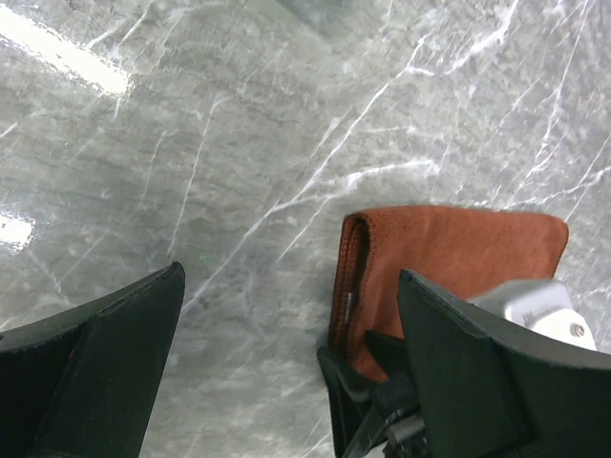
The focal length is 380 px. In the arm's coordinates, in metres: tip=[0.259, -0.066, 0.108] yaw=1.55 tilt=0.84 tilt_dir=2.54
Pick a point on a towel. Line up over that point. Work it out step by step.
Towel: pixel (420, 244)
Spot straight below the gripper: (212, 229)
Offset right in the image ~ 0.171 m
Offset up in the image ~ -0.026 m
Image right, in the arm's axes = (cos(yaw), sin(yaw)) = (cos(1.55), sin(1.55)) = (0.021, 1.000)
Image up, in the arm's axes = (-sin(yaw), cos(yaw)) = (-1.000, 0.021)
Move = offset right * image right + offset up * image up = 0.171 * (0.021, 1.000) + (-0.026) * (-1.000, 0.021) = (0.030, 0.170) m
Target = tip + move = (0.259, -0.066) + (0.030, 0.170) = (0.289, 0.104) m
Distance to move = sqrt(0.030**2 + 0.170**2) = 0.173 m
Lined up already (within 0.02 m)? 0.173 >= 0.02, so no
